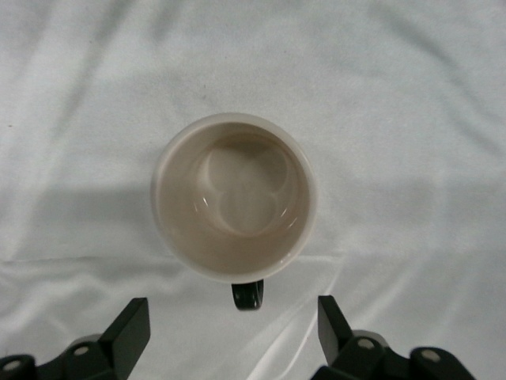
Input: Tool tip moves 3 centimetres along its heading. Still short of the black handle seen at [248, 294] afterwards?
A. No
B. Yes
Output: B
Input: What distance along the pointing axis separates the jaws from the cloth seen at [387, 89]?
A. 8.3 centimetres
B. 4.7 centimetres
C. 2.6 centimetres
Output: A
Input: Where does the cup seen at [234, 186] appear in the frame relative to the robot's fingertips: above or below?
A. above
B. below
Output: A
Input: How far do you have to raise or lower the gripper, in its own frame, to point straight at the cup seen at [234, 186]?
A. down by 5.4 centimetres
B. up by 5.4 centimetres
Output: B
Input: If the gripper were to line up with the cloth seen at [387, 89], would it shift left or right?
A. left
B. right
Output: B
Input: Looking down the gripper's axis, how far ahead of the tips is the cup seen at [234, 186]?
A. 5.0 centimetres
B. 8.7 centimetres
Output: B
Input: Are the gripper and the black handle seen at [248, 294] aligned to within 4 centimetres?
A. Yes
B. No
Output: A
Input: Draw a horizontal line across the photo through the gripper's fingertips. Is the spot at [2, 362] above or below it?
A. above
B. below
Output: B
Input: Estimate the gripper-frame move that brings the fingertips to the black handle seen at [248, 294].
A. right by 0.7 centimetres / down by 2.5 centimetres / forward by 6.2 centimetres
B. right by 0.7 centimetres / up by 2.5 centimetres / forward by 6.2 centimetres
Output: A
